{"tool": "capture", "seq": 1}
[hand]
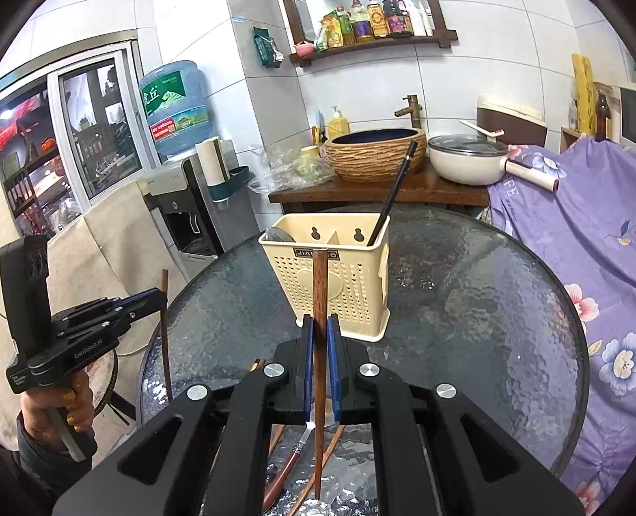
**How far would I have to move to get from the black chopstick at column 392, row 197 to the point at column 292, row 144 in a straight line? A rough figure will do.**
approx. 943 mm

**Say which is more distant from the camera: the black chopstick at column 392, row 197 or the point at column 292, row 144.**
the point at column 292, row 144

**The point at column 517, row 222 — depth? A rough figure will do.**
approx. 536 mm

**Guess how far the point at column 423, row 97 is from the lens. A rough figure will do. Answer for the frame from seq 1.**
approx. 861 mm

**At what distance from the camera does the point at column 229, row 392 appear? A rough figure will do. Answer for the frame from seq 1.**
approx. 67 mm

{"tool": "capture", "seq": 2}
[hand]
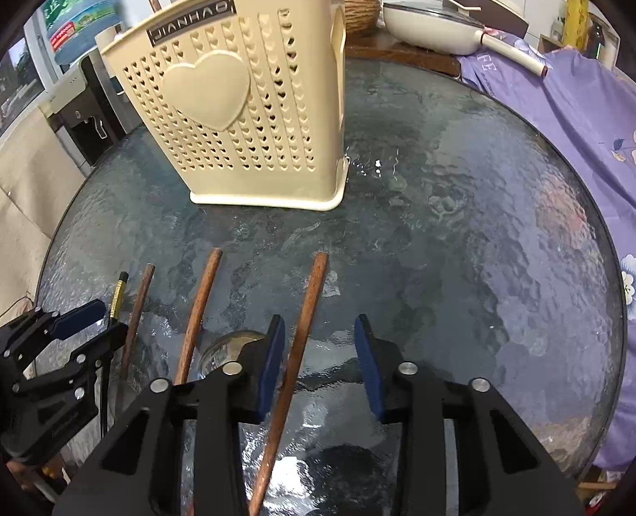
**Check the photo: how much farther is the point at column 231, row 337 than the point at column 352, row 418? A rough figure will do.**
approx. 28 mm

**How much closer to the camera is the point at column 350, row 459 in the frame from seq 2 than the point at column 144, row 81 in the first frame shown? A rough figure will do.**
506 mm

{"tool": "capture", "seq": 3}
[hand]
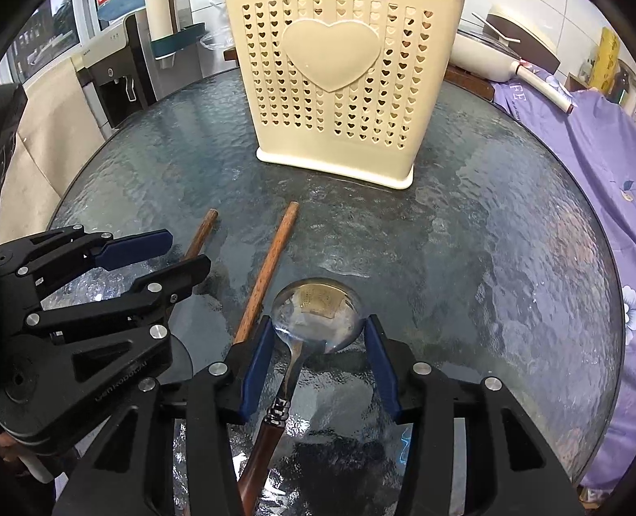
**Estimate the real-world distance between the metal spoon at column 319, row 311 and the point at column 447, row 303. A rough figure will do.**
approx. 81 mm

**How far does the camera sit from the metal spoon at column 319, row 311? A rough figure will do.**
approx. 114 mm

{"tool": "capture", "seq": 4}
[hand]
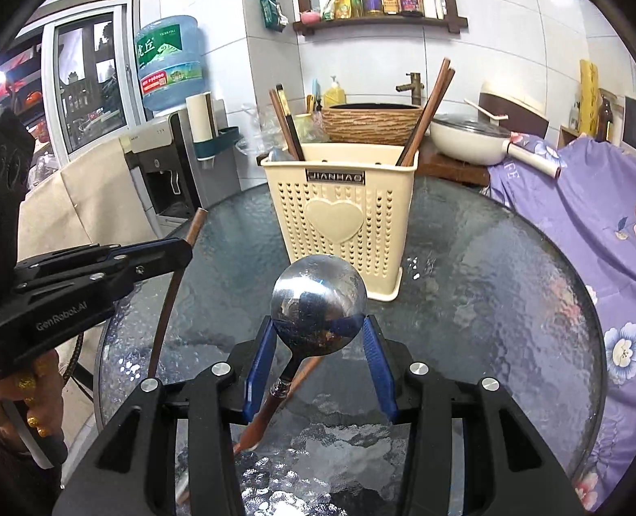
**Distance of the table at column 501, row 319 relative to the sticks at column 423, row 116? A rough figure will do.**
approx. 238 mm

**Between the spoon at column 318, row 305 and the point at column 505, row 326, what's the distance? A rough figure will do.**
approx. 245 mm

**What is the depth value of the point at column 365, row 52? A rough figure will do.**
approx. 821 mm

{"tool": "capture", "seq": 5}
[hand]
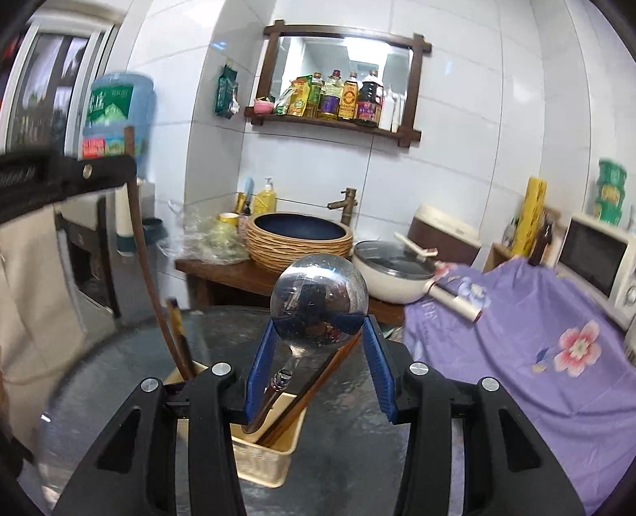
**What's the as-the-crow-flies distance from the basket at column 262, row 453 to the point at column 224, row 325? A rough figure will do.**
approx. 407 mm

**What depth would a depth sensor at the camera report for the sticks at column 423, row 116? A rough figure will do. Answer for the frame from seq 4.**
approx. 197 mm

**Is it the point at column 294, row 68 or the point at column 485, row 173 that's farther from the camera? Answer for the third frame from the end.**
the point at column 485, row 173

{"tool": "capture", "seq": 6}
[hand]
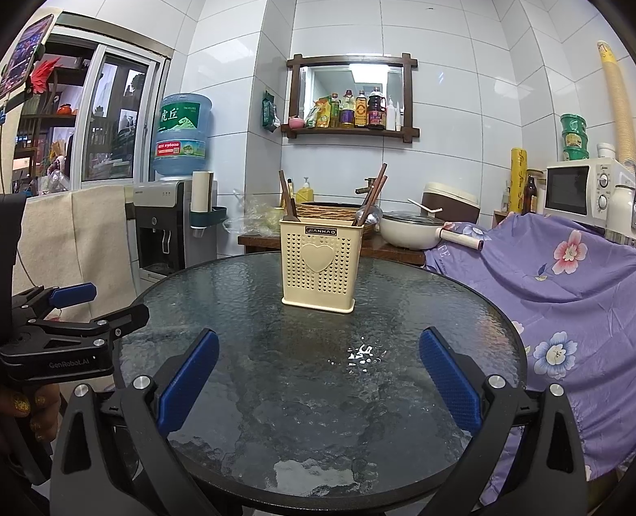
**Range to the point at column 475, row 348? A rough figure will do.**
approx. 319 mm

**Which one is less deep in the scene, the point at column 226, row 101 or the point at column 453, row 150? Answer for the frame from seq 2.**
the point at column 226, row 101

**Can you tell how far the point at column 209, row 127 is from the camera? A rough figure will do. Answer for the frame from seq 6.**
approx. 1012 mm

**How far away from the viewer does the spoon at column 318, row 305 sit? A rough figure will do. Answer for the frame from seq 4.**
approx. 113 mm

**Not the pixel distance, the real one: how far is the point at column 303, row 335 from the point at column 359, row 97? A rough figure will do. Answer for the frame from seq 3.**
approx. 140 mm

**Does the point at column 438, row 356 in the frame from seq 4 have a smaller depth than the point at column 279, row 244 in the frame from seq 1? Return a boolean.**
true

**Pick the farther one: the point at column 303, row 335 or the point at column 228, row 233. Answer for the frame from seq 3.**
the point at column 228, row 233

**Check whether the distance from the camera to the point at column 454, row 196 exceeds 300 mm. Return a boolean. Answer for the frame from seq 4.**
true

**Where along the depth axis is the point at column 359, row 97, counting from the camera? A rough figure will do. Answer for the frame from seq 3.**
approx. 131 mm

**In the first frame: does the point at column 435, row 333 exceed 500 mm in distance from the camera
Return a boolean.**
false

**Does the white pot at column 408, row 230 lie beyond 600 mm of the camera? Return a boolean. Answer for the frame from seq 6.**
true

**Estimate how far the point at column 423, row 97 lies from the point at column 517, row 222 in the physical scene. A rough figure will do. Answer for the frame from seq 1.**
approx. 698 mm

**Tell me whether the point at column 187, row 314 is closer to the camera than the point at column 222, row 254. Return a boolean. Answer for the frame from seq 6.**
true

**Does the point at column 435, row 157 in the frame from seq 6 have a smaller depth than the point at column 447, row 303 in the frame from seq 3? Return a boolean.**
false

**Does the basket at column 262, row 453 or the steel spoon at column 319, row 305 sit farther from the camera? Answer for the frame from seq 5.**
the basket

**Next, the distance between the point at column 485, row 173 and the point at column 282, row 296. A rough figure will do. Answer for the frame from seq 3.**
approx. 233 mm

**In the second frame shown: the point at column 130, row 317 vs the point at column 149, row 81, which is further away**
the point at column 130, row 317

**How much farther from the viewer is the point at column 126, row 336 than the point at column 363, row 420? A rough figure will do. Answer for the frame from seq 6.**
approx. 84 mm

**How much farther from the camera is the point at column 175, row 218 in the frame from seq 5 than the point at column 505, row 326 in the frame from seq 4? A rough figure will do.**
581 mm

